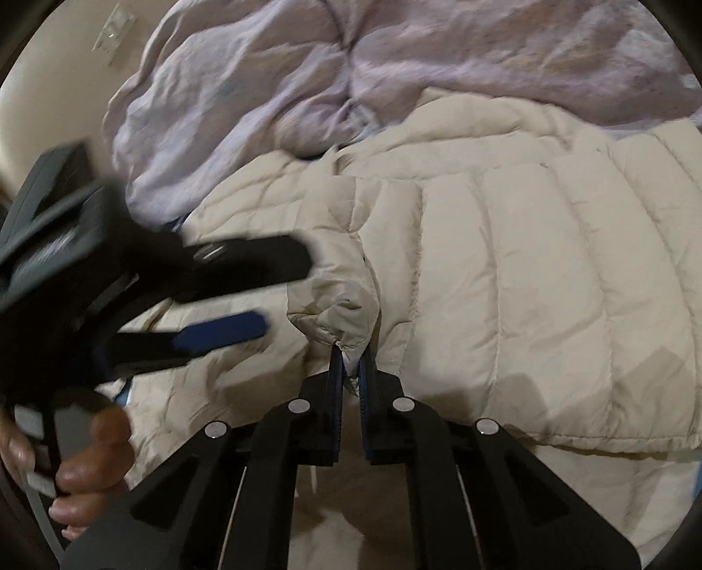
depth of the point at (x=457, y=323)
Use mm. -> 109
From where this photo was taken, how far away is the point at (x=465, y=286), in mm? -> 113
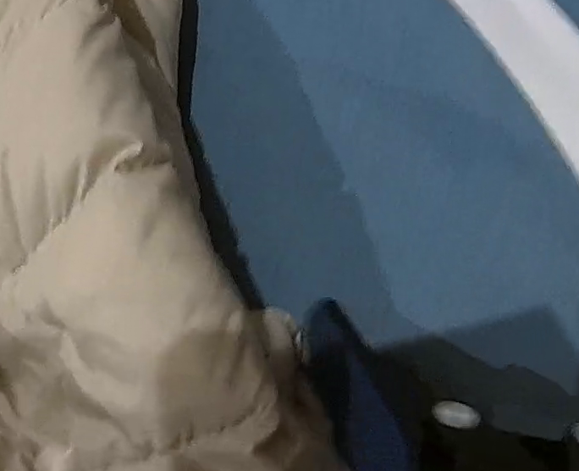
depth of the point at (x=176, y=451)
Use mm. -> 89
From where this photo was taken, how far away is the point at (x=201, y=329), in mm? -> 94
